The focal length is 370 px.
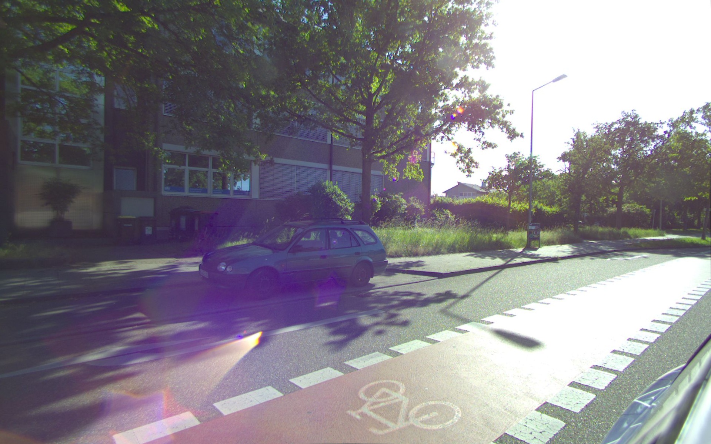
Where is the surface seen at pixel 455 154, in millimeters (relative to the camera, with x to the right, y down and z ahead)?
(5135, -2972, 18027)

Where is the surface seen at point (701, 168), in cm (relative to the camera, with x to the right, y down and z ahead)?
(2545, -342, 2666)

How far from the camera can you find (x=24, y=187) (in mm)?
14477

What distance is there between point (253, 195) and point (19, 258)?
13.3 meters

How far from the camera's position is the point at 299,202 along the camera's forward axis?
17554 mm

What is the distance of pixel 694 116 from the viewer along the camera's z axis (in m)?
30.5

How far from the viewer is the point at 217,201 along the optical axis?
19.6 m

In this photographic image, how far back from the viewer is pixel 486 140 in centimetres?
1524

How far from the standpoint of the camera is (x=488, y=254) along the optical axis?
14725 mm

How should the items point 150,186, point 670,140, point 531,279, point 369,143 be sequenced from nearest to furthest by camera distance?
point 531,279 → point 369,143 → point 150,186 → point 670,140

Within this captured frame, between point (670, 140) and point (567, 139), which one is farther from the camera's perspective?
point (670, 140)

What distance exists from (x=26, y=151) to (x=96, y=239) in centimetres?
689

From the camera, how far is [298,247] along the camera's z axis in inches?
281

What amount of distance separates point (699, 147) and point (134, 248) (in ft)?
125

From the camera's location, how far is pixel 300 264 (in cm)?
721

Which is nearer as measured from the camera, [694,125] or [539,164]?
[539,164]

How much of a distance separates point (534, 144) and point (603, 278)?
11834 mm

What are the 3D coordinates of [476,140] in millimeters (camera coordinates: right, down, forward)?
(6300, -3736, 18360)

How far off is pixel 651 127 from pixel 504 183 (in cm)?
2258

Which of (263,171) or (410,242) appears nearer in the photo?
(410,242)

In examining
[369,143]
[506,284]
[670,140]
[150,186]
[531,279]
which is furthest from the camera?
[670,140]

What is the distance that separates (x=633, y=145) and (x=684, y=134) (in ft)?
26.4

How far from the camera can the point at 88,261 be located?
30.7 ft
